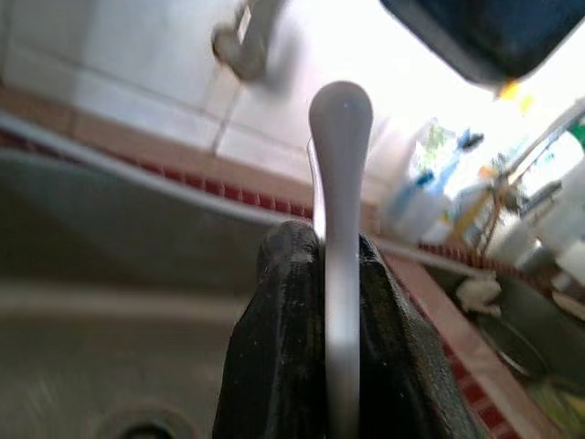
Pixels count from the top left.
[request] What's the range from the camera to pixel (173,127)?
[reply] ~0.373 m.
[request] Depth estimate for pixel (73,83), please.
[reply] ~0.319 m.
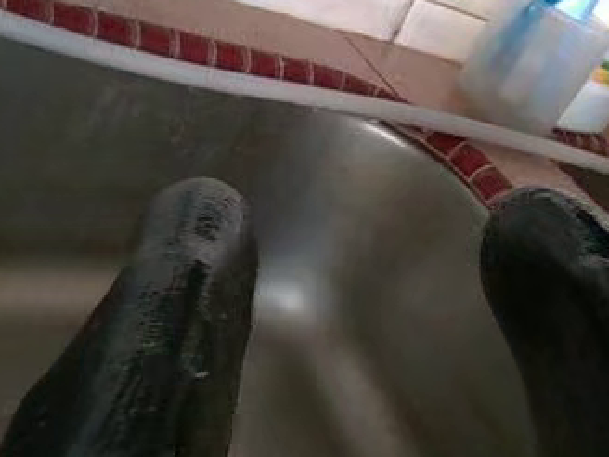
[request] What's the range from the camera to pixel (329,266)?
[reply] ~0.427 m.
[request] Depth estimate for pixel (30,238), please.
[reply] ~0.368 m.
